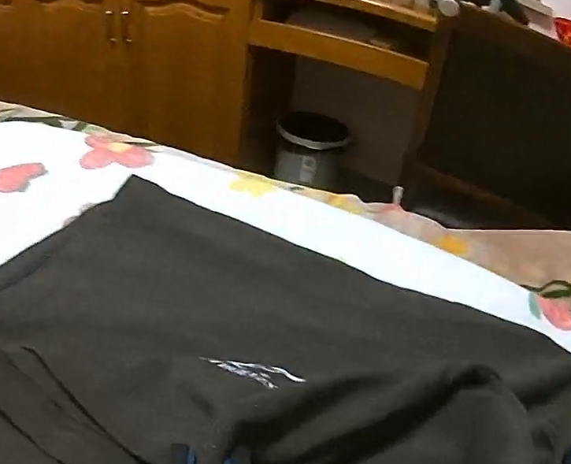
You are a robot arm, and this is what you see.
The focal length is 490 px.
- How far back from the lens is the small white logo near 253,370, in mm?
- 161 mm
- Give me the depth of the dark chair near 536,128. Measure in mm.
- 729 mm
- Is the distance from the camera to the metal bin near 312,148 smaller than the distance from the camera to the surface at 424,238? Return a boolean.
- False
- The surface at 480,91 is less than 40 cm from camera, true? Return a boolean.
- False
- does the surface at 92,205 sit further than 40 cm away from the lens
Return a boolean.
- False
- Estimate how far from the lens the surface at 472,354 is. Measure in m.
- 0.18 m
